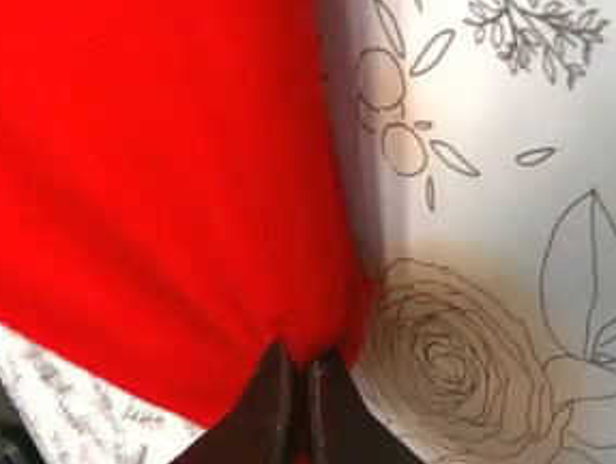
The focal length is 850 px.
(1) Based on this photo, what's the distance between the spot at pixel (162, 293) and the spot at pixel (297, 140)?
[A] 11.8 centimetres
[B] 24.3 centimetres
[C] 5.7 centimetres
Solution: C
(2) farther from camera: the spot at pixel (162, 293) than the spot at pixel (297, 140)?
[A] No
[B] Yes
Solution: B
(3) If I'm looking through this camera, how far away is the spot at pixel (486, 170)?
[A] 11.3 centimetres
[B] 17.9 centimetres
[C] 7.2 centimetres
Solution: A
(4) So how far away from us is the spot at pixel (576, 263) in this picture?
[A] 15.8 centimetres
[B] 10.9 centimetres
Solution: B
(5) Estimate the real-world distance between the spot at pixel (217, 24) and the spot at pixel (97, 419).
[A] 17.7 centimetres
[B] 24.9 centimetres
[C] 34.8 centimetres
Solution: A
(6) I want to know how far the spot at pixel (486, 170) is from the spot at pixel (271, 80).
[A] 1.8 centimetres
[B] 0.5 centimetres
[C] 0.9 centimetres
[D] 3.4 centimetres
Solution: D
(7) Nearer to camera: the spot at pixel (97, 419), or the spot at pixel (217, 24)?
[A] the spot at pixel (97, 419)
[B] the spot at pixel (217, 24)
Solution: B
